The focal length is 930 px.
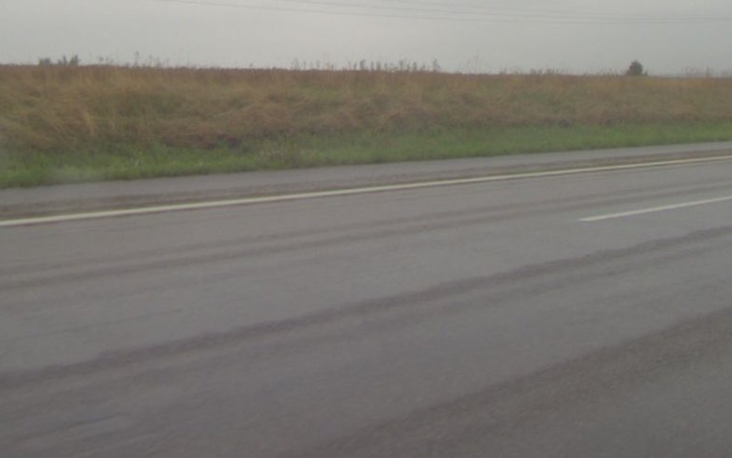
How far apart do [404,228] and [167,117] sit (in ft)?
38.9

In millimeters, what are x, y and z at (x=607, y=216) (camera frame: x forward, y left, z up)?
(11421, -2780, 173)

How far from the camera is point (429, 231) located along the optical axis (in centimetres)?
965

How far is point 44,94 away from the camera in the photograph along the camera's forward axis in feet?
64.3

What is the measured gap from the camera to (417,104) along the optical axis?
26.7m

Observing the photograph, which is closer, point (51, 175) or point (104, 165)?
point (51, 175)

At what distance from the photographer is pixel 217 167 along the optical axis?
55.8 feet

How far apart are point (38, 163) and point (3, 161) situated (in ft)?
2.16

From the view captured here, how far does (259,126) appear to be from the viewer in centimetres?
2180

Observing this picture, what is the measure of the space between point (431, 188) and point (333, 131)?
9534mm

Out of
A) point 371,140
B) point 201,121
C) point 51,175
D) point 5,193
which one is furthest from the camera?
point 371,140

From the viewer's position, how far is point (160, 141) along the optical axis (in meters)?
19.4

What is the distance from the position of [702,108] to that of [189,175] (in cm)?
2721

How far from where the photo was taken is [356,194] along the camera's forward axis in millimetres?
13064

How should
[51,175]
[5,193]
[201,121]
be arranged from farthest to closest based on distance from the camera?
[201,121] > [51,175] > [5,193]

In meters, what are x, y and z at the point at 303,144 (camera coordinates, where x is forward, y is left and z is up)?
(21.84, 1.50, 1.91)

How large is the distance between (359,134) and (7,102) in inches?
348

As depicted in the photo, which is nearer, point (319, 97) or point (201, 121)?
point (201, 121)

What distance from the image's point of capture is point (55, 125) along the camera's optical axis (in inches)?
718

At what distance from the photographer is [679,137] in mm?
29523

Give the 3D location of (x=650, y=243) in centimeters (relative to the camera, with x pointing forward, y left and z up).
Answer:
(945, -269, -10)

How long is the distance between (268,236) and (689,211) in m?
5.46

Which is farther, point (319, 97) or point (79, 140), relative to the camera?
point (319, 97)
